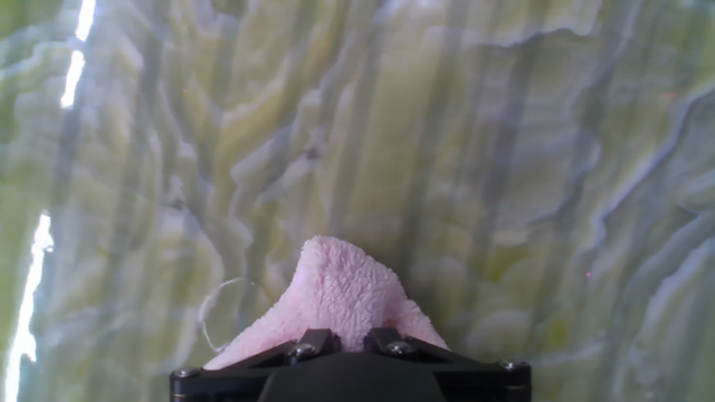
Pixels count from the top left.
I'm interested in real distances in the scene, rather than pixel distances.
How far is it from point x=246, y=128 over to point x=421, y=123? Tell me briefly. Approximately 96 mm.
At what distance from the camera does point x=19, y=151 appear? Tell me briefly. 288 mm or so.
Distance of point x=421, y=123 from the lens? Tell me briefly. That's 271 mm.
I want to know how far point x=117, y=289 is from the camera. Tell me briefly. That's 290 mm.
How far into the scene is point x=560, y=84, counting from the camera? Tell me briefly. The depth is 265 mm.
